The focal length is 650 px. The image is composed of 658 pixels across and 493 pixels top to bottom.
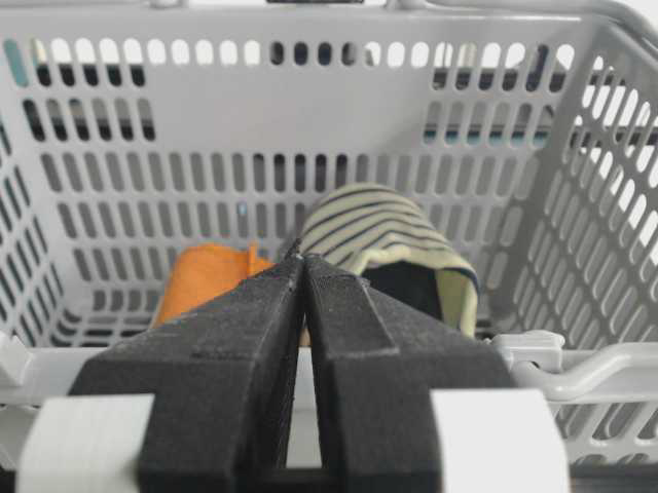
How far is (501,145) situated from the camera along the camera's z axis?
454 mm

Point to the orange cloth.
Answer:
[207,281]

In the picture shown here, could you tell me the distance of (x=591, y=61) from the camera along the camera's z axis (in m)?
0.396

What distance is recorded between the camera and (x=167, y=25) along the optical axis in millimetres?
372

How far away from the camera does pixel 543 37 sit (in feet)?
1.273

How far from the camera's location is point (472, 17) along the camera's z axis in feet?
1.227

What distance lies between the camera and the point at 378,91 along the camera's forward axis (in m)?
0.410

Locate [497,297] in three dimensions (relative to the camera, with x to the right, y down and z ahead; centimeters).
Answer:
(14.9, 4.6, 54.1)

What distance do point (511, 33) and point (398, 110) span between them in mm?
81

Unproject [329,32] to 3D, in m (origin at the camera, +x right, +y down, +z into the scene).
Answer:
(0.007, -0.122, 0.379)

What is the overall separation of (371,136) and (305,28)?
3.46 inches

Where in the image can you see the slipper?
(392, 253)

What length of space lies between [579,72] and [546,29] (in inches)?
1.70

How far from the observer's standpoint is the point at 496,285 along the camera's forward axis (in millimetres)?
543

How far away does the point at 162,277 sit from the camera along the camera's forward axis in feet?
1.678
